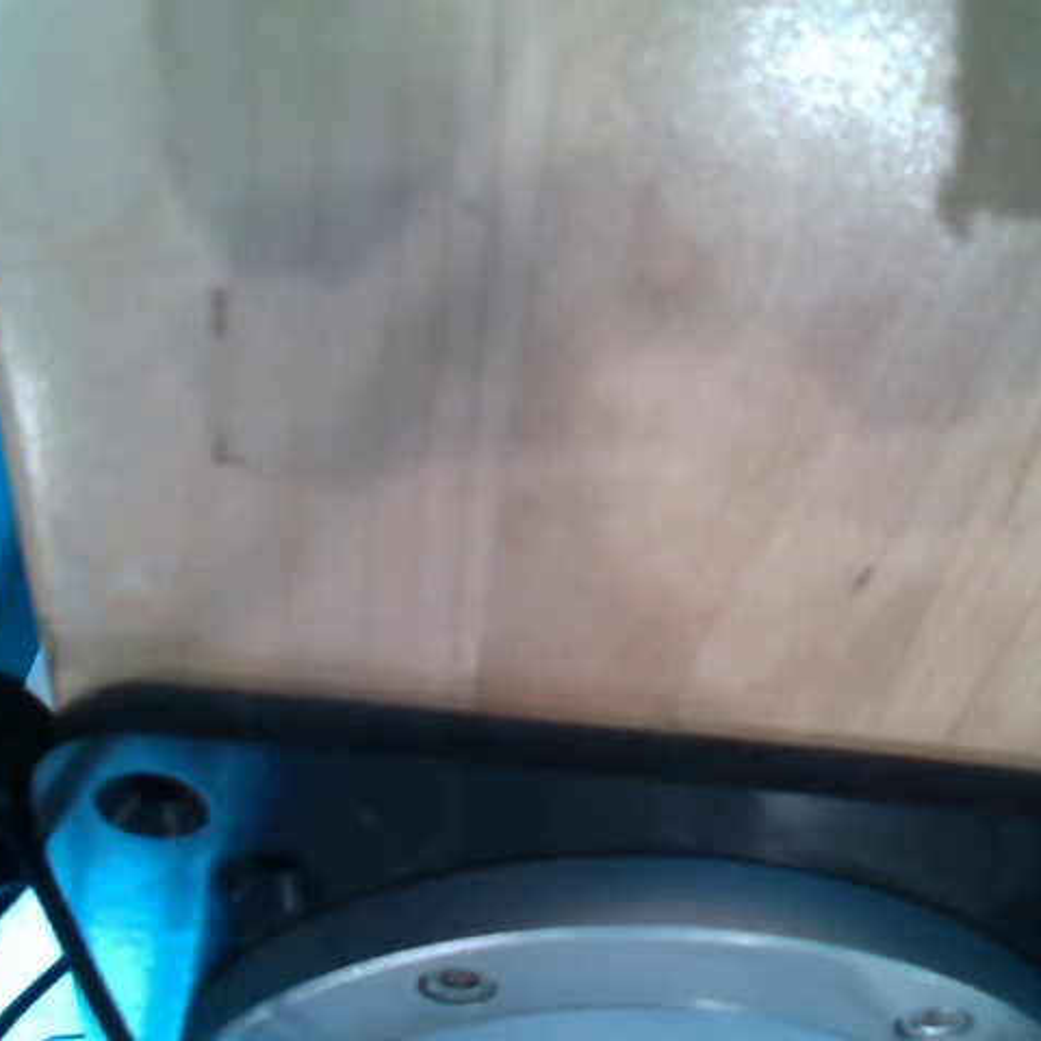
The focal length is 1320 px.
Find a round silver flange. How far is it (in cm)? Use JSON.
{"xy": [554, 948], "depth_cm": 13.8}
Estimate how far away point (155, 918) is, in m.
0.16
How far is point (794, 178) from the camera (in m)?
0.10
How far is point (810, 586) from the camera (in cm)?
12.5
